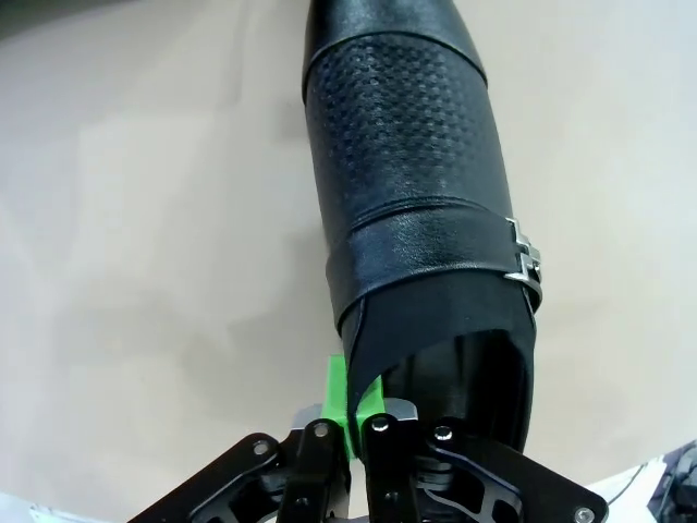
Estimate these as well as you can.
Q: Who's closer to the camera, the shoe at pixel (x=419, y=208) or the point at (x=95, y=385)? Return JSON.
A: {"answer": "shoe at pixel (x=419, y=208)"}
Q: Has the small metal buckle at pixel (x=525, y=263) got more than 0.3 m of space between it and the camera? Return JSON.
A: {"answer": false}
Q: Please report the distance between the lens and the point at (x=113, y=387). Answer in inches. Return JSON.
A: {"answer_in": 8.2}
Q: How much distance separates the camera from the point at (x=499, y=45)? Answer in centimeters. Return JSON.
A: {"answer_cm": 17.5}
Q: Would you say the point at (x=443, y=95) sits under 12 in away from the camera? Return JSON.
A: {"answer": true}
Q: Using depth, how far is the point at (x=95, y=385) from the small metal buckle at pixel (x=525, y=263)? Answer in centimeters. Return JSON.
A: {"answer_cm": 24.6}
